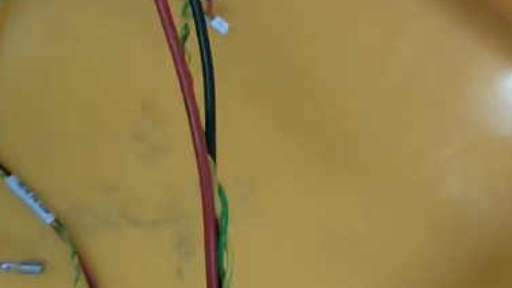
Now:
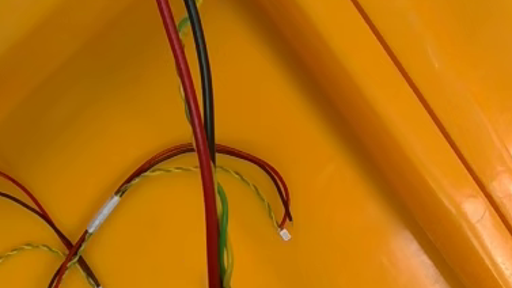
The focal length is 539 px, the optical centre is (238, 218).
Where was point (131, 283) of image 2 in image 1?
[47, 158]
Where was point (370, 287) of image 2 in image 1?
[373, 70]
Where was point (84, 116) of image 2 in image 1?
out of view
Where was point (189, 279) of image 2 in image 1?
[118, 131]
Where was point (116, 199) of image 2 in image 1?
out of view
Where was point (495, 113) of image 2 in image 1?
out of view
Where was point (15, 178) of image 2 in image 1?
out of view
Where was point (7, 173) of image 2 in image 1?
out of view
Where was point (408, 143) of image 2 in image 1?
out of view
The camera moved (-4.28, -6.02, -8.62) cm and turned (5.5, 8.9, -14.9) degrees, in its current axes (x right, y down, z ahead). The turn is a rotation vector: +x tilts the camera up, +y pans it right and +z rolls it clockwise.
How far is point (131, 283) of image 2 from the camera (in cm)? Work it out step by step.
Same point in image 1: (47, 158)
Lens distortion: small
Without the rotation = (47, 158) rotated by (-5.5, -8.9, 14.9) degrees = (-33, 146)
Disparity in x = -33 - 131 = -164 px
Pixels from centre = -33 - 238 = -271 px
Depth = (focal length * move right - pixels from centre * move ahead) / disparity = (539 * (-4.28) - (-271) * (-8.62)) / (-164) = (-2306.92 - 2336.02) / (-164) = -4642.94 / (-164) = 28.3 cm
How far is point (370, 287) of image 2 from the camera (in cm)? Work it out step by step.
Same point in image 1: (373, 70)
Lens distortion: small
Without the rotation = (373, 70) rotated by (-5.5, -8.9, 14.9) degrees = (311, 154)
Disparity in y = 154 - 287 = -133 px
Pixels from centre = 154 - 218 = -64 px
Depth = (focal length * move down - pixels from centre * move ahead) / disparity = (539 * (-6.02) - (-64) * (-8.62)) / (-133) = (-3244.78 - 551.68) / (-133) = -3796.46 / (-133) = 28.5 cm
